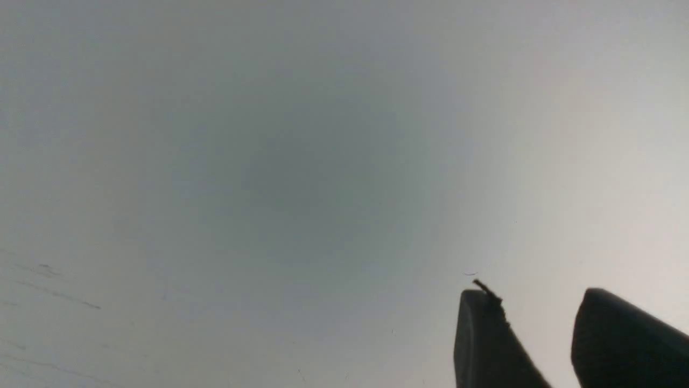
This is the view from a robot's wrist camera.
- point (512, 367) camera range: 85 millimeters.
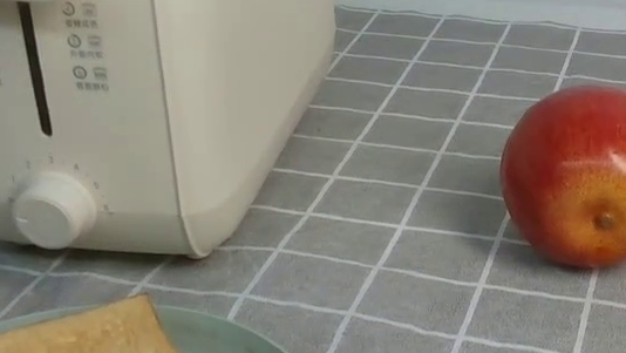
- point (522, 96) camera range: 633 millimeters.
